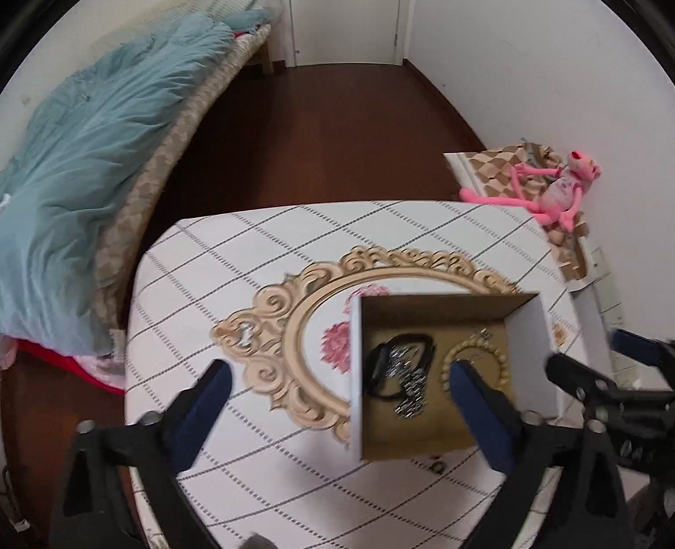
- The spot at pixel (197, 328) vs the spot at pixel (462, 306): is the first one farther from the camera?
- Yes.
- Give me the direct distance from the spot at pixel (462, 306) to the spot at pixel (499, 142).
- 107.3 centimetres.
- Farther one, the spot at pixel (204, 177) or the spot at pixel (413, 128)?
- The spot at pixel (413, 128).
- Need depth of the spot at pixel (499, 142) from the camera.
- 89.6 centimetres.
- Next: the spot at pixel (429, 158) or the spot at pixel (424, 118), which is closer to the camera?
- The spot at pixel (429, 158).
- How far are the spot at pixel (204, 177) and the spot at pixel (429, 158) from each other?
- 100.3 centimetres.
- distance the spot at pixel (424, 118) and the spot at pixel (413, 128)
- 16.8 centimetres.
